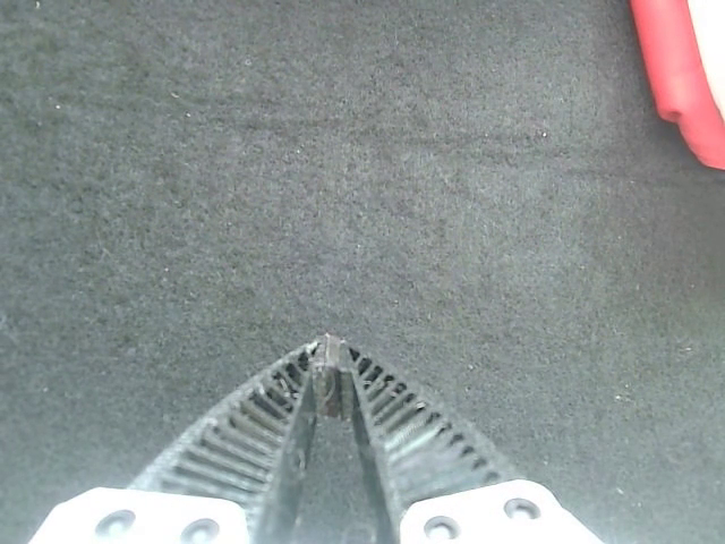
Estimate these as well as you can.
viewer distance to the point at [53, 260]	15.1 centimetres.
the point at [315, 239] camera depth	15.9 centimetres.
direct distance the point at [549, 398]–the point at [53, 260]	15.1 centimetres.
estimated depth of the point at [549, 398]	15.1 centimetres.
camera range gap the point at [26, 36] over the point at [402, 423]	7.4 centimetres.
the point at [275, 116]/the point at [352, 413] closer to camera	The point at [352, 413].
